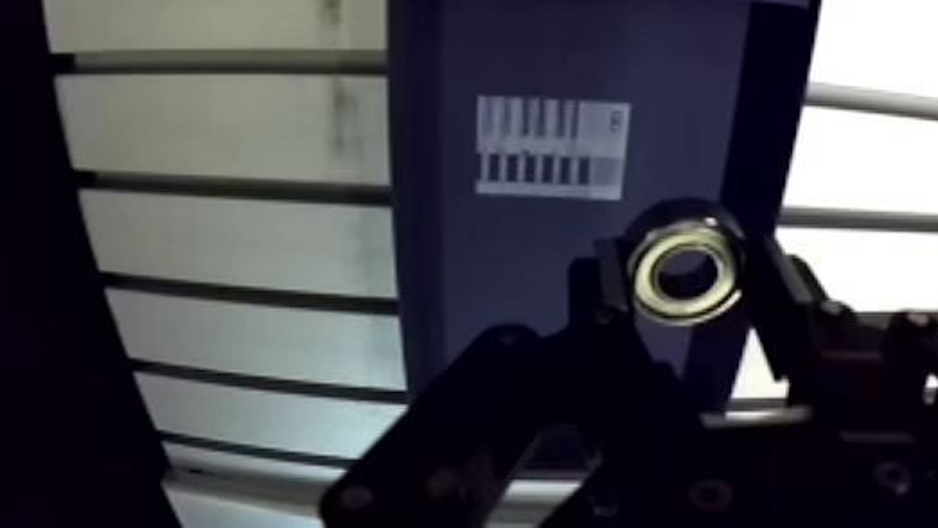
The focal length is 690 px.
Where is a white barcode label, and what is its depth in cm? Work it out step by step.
Pixel: (550, 146)
Endpoints: (474, 144), (625, 152)
Size in the image = √((625 − 474)² + (152 − 144)²) = 151 px
Real size ≈ 5.1 cm
Depth = focal length × real size / size in the image = 690 × 5.1 / 151 = 23.3 cm
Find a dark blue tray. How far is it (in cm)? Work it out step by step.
Pixel: (525, 49)
Endpoints: (390, 158), (789, 158)
Size in the image = 789 − 390 = 399 px
Real size ≈ 12.5 cm
Depth = focal length × real size / size in the image = 690 × 12.5 / 399 = 21.6 cm
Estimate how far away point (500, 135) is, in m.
0.229
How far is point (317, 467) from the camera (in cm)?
31.4
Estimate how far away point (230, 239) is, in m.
0.251
